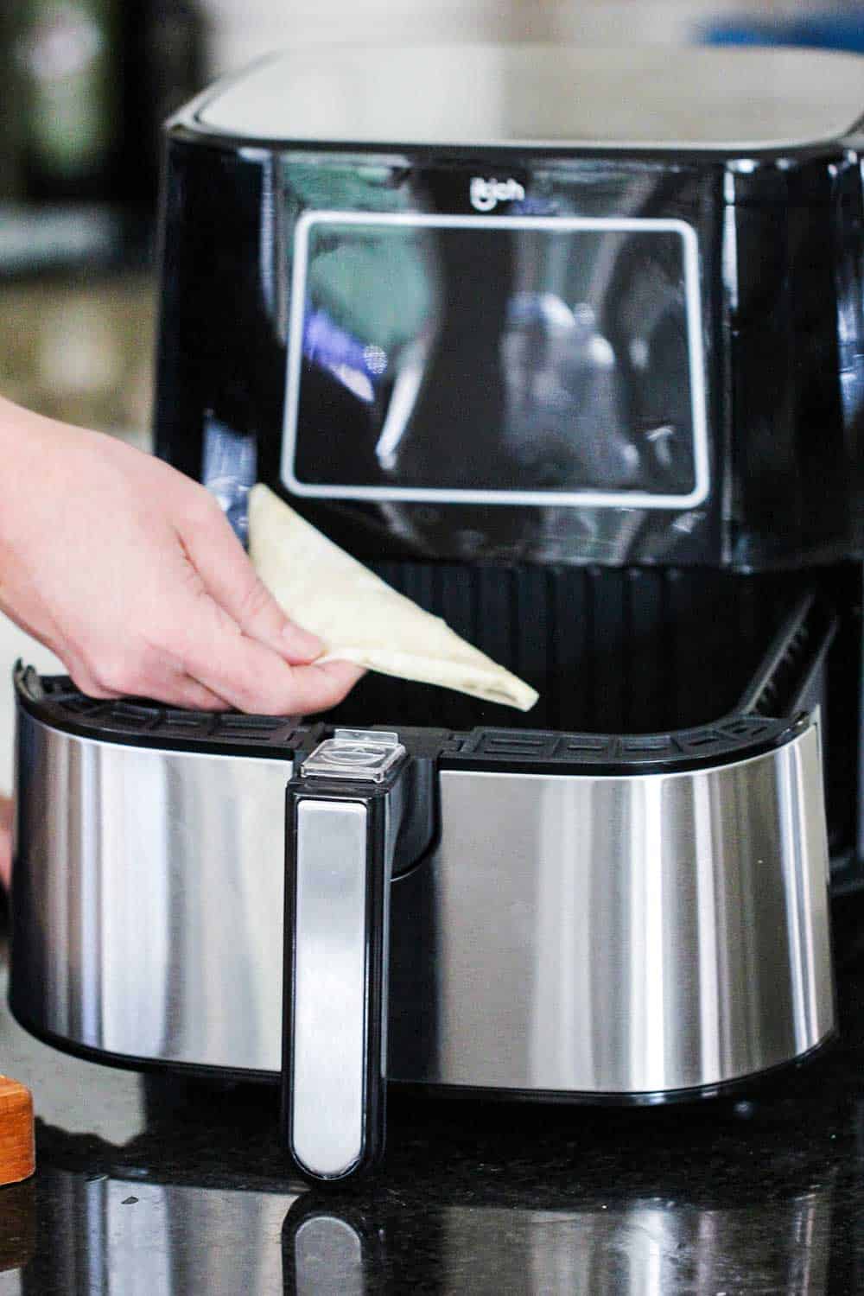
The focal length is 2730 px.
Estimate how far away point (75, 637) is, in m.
0.966
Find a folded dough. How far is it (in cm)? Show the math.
Pixel: (365, 609)
Edge pixels: (249, 529), (526, 710)
Apparent size = sqrt((526 - 249)^2 + (710 - 529)^2) = 331 px
True size ≈ 12.2 cm
Distance = focal length * true size / apparent size = 2730 * 12.2 / 331 = 100.6 cm
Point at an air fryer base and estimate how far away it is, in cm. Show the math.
Pixel: (449, 1094)
Edge pixels: (22, 1029), (832, 1049)
Apparent size = sqrt((832 - 22)^2 + (1049 - 1029)^2) = 810 px
True size ≈ 27.5 cm
Distance = focal length * true size / apparent size = 2730 * 27.5 / 810 = 92.7 cm
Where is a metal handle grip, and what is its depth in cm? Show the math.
Pixel: (337, 969)
Edge pixels: (333, 1179), (341, 756)
Apparent size = sqrt((341 - 333)^2 + (1179 - 756)^2) = 423 px
True size ≈ 13.5 cm
Distance = focal length * true size / apparent size = 2730 * 13.5 / 423 = 87.1 cm
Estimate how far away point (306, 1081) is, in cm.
87.9
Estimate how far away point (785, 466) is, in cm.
107.2
